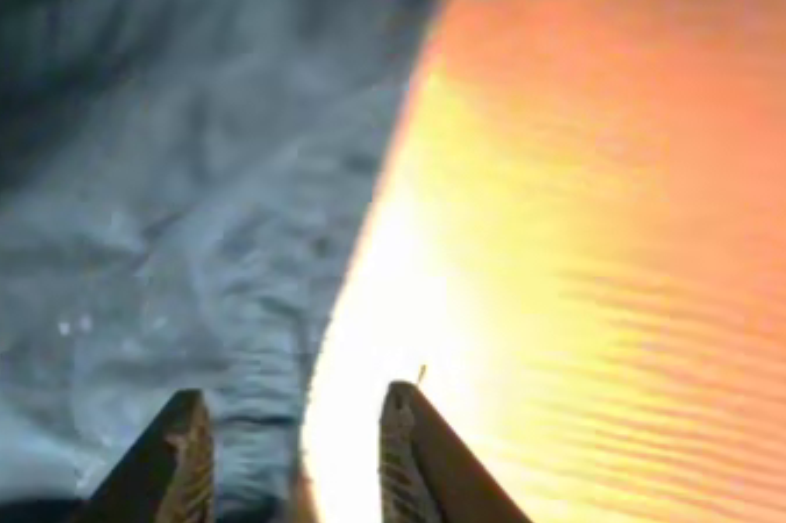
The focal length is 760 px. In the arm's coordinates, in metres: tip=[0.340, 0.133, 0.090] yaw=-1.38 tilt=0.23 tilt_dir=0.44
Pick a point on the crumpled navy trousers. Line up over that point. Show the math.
Crumpled navy trousers: at (22, 224)
Spot straight below the gripper: (316, 224)
Error right in the image ≈ -0.080 m
Error up in the image ≈ -0.002 m
Image right, in the arm's axes = (cos(yaw), sin(yaw)) = (cos(-1.38), sin(-1.38)) = (0.190, -0.982)
Image up, in the arm's axes = (-sin(yaw), cos(yaw)) = (0.982, 0.190)
Move = error right × image right + error up × image up = -0.080 × (0.190, -0.982) + (-0.002) × (0.982, 0.190) = (-0.017, 0.078) m
Goal = tip + move = (0.340, 0.133) + (-0.017, 0.078) = (0.323, 0.211) m
Length of the move = √((-0.017)² + 0.078²) = 0.080 m
Already lined up (within 0.02 m)? 0.080 ≥ 0.02, so no
